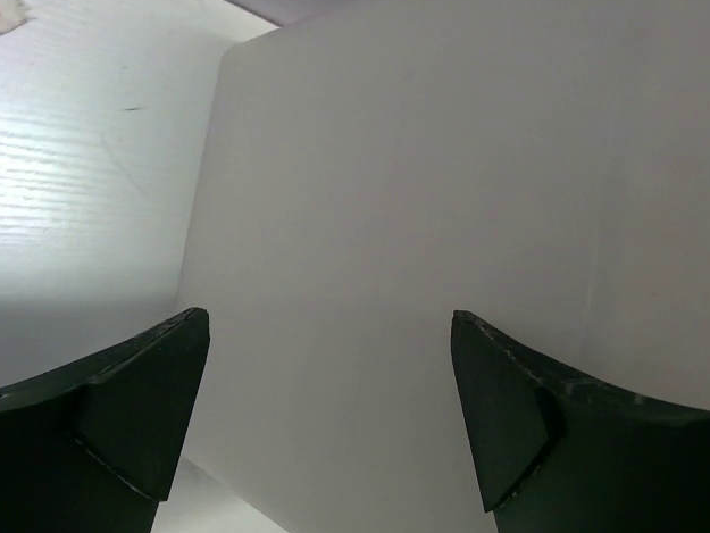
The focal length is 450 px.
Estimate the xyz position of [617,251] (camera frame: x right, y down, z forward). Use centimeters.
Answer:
(7.2, -0.4, 12.4)

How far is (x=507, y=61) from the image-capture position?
0.15m

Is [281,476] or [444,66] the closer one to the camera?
[444,66]

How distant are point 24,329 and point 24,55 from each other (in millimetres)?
132

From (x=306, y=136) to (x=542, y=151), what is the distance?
0.11 metres

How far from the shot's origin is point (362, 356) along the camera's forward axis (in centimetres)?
17.6

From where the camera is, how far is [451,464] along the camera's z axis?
0.486 feet

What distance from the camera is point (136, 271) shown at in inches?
10.08

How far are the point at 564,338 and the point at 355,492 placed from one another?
3.90 inches

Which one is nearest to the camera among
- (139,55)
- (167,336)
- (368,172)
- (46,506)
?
(46,506)

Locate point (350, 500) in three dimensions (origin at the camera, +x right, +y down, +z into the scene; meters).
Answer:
(-0.002, 0.091, 0.172)

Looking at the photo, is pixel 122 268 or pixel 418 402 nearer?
pixel 418 402

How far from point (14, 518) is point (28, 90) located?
216 mm

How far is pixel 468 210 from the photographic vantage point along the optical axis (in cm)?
15.4

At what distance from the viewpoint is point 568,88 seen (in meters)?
0.14

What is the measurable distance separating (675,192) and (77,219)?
0.839 feet

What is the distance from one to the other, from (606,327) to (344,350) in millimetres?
96

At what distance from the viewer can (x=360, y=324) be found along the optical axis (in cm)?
17.9

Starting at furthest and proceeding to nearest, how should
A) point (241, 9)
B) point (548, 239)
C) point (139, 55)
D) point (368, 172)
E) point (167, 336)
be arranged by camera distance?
point (241, 9), point (139, 55), point (368, 172), point (548, 239), point (167, 336)

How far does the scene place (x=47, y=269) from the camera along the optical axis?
0.22 m

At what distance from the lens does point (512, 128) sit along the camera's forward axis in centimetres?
14.7

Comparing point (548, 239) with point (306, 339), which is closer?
point (548, 239)

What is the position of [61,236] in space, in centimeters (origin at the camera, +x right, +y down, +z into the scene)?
(-15.1, -1.5, 22.5)
